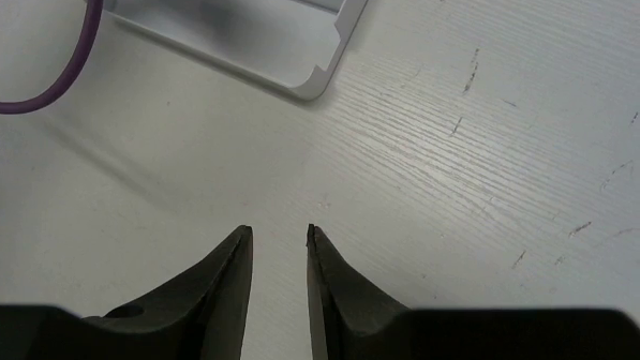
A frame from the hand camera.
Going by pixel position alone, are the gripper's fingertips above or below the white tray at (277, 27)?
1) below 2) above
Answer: 1) below
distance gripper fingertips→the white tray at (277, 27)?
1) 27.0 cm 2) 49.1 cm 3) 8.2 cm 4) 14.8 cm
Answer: 1) 27.0 cm
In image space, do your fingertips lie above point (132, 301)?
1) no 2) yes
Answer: 2) yes
